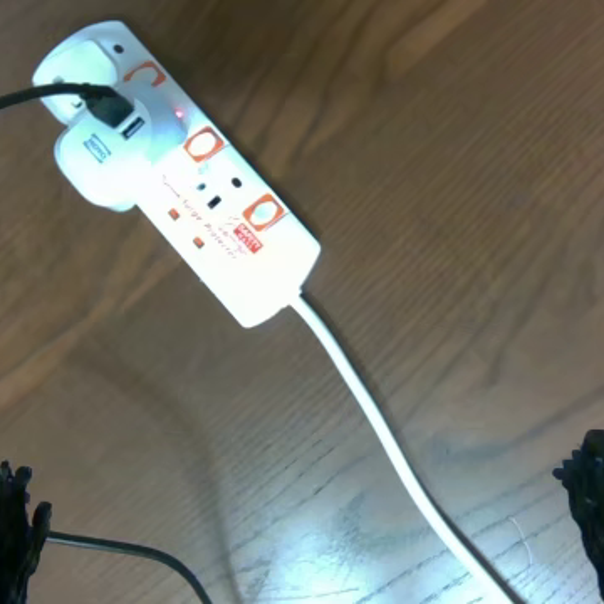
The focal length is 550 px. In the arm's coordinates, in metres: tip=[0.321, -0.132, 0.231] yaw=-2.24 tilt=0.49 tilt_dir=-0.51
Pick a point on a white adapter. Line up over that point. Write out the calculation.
White adapter: pixel (160, 165)
Spot straight below the gripper: (314, 378)
Gap right in the picture ≈ -0.086 m
Gap up in the picture ≈ 0.122 m
Picture right, in the arm's axes = (cos(yaw), sin(yaw)) = (cos(-2.24), sin(-2.24)) = (-0.620, -0.784)
Picture up, in the arm's axes = (-sin(yaw), cos(yaw)) = (0.784, -0.620)
Move = gap right × picture right + gap up × picture up = -0.086 × (-0.620, -0.784) + 0.122 × (0.784, -0.620) = (0.149, -0.008) m
Goal = tip + move = (0.321, -0.132) + (0.149, -0.008) = (0.470, -0.140) m
Length of the move = √(0.149² + (-0.008)²) = 0.149 m
Already lined up (within 0.02 m)? 0.149 ≥ 0.02, so no
